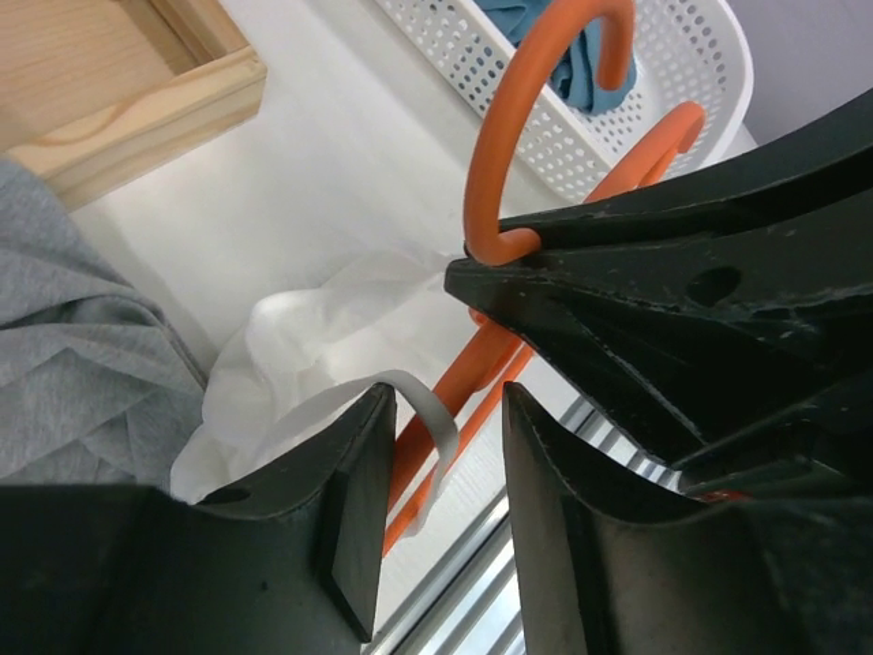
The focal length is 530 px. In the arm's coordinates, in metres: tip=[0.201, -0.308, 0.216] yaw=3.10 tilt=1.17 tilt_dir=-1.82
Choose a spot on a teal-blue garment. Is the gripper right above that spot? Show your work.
Teal-blue garment: at (583, 92)
Spot straight below the gripper: (446, 397)
Gap right in the image ≈ 0.208 m
Gap up in the image ≈ 0.293 m
Image right, in the arm's axes = (cos(yaw), sin(yaw)) = (cos(3.10), sin(3.10)) = (-0.999, 0.042)
Image up, in the arm's axes = (-sin(yaw), cos(yaw)) = (-0.042, -0.999)
Move = gap right * image right + gap up * image up = 0.208 * (-0.999, 0.042) + 0.293 * (-0.042, -0.999) = (-0.220, -0.284) m
Goal = tip + move = (0.201, -0.308) + (-0.220, -0.284) = (-0.019, -0.592) m
Distance to move = sqrt((-0.220)^2 + (-0.284)^2) = 0.359 m
Lined up (within 0.02 m)? 0.359 >= 0.02, so no
